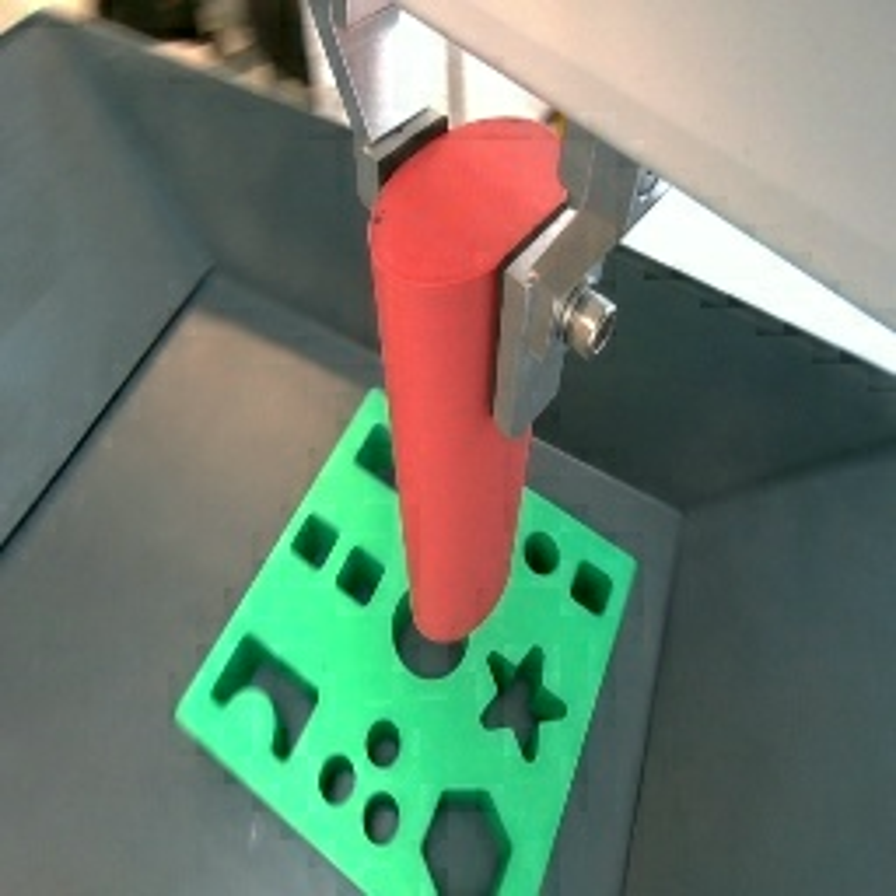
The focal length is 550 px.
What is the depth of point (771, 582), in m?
0.384
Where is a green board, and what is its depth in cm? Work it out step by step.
Pixel: (372, 740)
Edge pixels: (261, 573), (572, 768)
Size in the image = sqrt((572 - 261)**2 + (768 - 573)**2) = 367 px
Physical size ~ 22.7 cm
Distance from the camera = focal length * physical size / size in the image = 550 * 22.7 / 367 = 34.0 cm
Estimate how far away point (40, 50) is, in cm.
46.1
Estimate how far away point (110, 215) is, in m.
0.496
